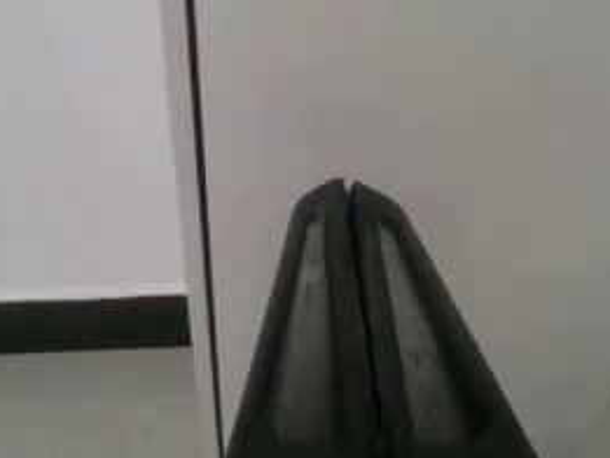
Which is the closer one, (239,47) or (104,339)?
(239,47)

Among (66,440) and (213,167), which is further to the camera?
(66,440)

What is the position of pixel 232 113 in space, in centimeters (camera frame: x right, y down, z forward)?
(-2.6, -4.0, 26.5)

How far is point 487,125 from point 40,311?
0.52 meters

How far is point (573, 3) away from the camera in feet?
0.85

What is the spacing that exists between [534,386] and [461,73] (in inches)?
8.20

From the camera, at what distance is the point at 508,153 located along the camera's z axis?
0.30 metres

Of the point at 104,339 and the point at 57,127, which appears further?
the point at 104,339

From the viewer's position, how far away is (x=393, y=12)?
0.25 m

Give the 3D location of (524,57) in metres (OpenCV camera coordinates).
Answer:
(0.077, -0.060, 0.270)

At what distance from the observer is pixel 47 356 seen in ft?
2.35

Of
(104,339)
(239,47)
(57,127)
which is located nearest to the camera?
(239,47)

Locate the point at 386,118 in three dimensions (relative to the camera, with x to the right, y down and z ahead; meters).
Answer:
(0.029, -0.040, 0.278)

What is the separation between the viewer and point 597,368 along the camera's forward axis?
0.41m

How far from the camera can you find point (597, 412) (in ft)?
1.43

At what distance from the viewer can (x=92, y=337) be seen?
2.322 ft

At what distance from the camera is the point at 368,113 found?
0.28 m

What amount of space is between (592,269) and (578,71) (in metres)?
0.11

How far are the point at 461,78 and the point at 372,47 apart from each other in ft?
0.12

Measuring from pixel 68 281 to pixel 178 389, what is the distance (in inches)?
5.48

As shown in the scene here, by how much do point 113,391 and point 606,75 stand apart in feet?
1.76

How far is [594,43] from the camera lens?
0.27m

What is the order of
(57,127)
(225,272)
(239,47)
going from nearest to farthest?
(239,47) → (225,272) → (57,127)
